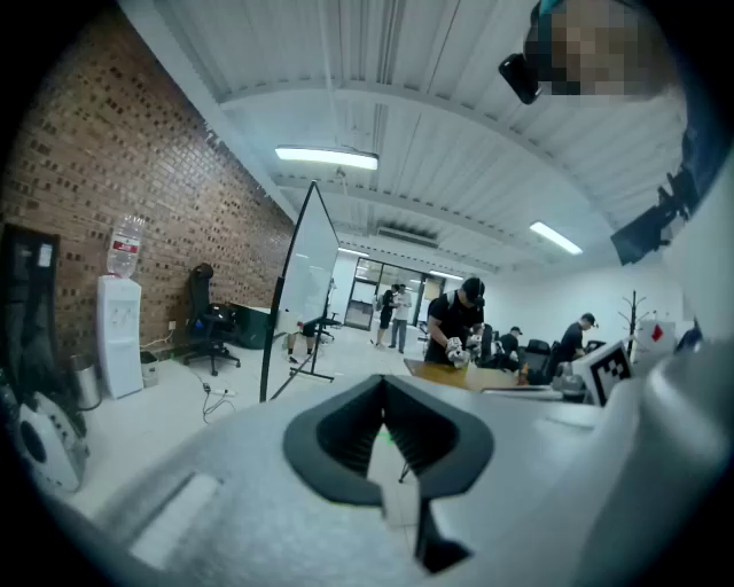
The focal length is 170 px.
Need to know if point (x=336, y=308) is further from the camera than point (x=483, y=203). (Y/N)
Y
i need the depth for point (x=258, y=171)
176 cm
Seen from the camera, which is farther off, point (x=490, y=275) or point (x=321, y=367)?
point (x=490, y=275)
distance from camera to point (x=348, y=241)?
411 cm
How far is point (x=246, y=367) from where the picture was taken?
151 cm
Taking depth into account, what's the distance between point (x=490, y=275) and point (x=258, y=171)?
519 cm
